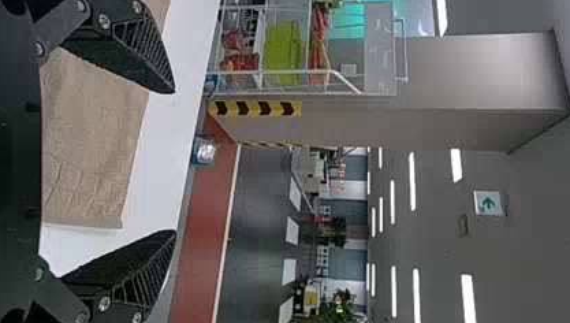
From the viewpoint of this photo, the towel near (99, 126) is 0.40 m away.
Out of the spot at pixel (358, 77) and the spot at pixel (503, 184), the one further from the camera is the spot at pixel (503, 184).
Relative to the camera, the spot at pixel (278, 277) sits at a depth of 5.84 m.
